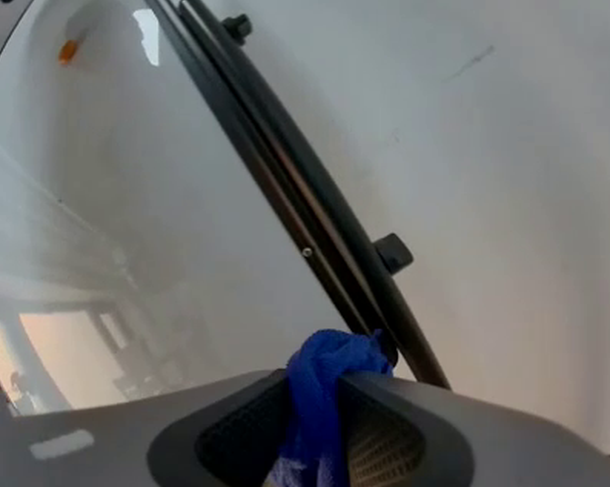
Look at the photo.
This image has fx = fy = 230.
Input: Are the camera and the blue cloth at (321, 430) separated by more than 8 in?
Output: no
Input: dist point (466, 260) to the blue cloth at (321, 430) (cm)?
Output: They're about 32.4 cm apart.
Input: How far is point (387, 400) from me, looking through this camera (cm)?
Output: Somewhere near 6.8 cm.
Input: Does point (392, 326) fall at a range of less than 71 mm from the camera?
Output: no
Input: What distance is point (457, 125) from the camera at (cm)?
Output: 24.9 cm from the camera.
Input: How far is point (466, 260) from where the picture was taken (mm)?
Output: Its depth is about 303 mm.
